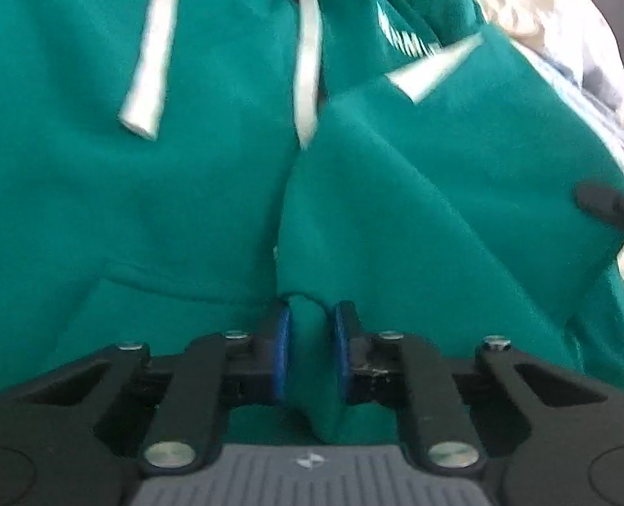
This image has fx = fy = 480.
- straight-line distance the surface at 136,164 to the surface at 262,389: 4.9 inches
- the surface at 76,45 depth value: 7.2 inches
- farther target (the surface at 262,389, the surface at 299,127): the surface at 299,127
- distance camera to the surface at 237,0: 11.6 inches
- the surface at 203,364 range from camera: 3.7 inches
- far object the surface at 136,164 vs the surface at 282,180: the surface at 282,180
